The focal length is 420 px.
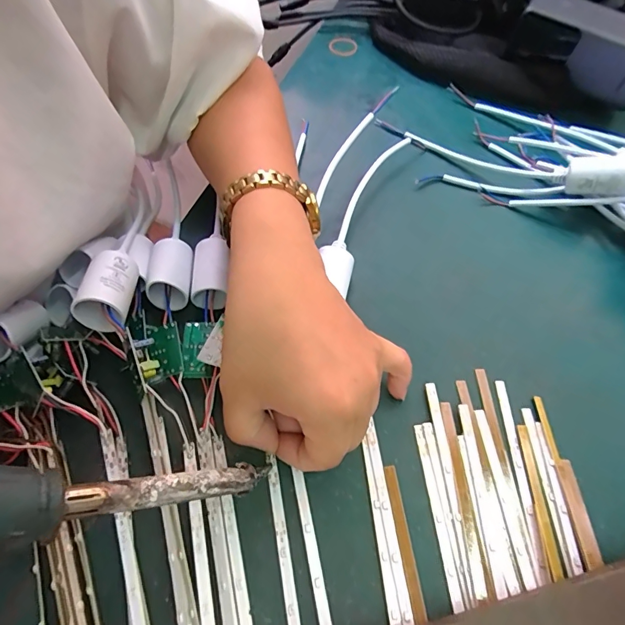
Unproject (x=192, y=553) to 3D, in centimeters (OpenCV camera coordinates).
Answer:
(-5.9, 11.9, 20.5)

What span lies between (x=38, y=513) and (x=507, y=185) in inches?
15.12

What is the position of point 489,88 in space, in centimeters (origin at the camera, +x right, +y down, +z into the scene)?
(17.8, -22.5, 41.6)

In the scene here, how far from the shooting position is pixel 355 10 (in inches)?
18.59

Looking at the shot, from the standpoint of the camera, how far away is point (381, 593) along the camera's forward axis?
21.4 centimetres

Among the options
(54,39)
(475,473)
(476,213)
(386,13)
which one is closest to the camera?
(54,39)

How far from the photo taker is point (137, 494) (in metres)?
0.176

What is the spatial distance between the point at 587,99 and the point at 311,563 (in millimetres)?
467

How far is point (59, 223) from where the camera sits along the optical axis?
229 millimetres

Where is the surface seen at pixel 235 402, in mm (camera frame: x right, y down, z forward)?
(-39, 46, 214)

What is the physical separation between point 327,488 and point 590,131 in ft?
1.268

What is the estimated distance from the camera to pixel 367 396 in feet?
0.658

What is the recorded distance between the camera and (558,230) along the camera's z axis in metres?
0.345

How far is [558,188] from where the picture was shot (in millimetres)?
347

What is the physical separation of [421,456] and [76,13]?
0.303m

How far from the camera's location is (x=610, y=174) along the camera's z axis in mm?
313

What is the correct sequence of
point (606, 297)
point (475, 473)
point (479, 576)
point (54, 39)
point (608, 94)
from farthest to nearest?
point (608, 94)
point (606, 297)
point (475, 473)
point (479, 576)
point (54, 39)

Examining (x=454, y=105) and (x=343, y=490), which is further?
(x=454, y=105)

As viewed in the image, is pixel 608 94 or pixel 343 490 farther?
pixel 608 94

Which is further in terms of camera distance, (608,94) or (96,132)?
(608,94)

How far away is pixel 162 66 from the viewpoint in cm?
25.8

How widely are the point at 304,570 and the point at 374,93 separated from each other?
418 millimetres

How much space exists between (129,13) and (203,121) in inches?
2.98
